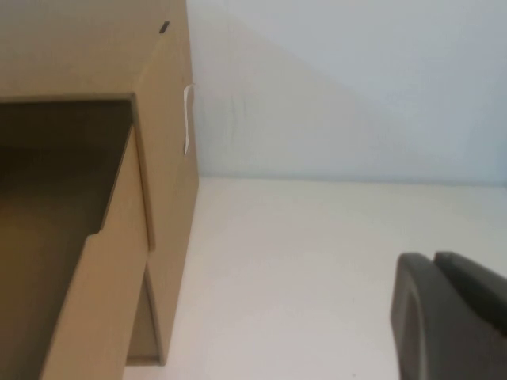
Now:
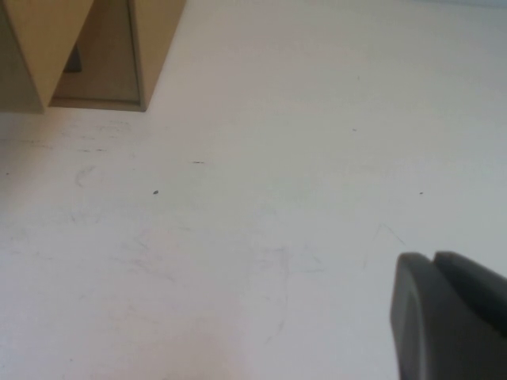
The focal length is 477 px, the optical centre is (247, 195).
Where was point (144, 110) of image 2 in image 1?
[164, 364]
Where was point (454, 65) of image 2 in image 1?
hidden
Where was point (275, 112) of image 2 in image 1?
[283, 357]
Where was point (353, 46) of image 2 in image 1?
[349, 258]
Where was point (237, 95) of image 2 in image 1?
[247, 336]
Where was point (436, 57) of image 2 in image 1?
hidden
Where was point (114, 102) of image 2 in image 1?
[139, 361]
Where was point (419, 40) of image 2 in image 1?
[408, 246]
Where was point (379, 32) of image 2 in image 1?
[371, 237]
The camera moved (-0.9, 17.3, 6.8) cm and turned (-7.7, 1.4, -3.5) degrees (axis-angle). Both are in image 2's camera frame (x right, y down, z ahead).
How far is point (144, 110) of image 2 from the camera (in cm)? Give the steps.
In image 1: (164, 364)
Lens distortion: small
Without the rotation = (164, 364) rotated by (7.7, -1.4, 3.5) degrees = (147, 290)
Disparity in y = 290 - 110 = 180 px
Pixels from centre = 290 - 195 = 95 px
Depth = (focal length * move down - pixels from centre * move ahead) / disparity = (477 * 17.3 - 95 * 6.8) / 180 = (8252.1 - 646) / 180 = 7606.1 / 180 = 42.3 cm
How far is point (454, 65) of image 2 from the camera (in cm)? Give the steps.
In image 1: hidden, so can't triangulate
Depth ~ 51.1 cm
